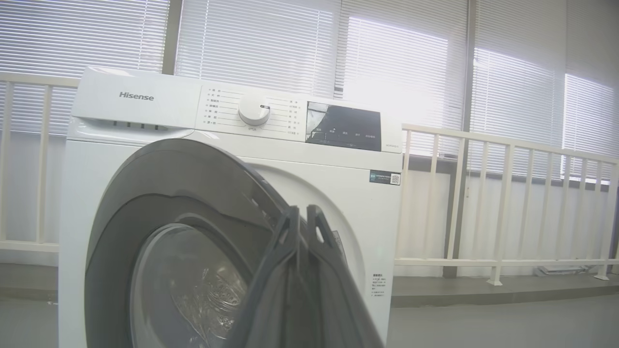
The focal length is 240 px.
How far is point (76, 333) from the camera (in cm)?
37.0
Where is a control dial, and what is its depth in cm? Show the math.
Position in the image: (254, 110)
Edges: (238, 109), (269, 109)
Apparent size = 269 − 238 = 31 px
Actual size ≈ 5.2 cm
Distance from the camera = focal length × actual size / apparent size = 240 × 5.2 / 31 = 40.3 cm
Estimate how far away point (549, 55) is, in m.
1.500
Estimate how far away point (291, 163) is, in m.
0.426
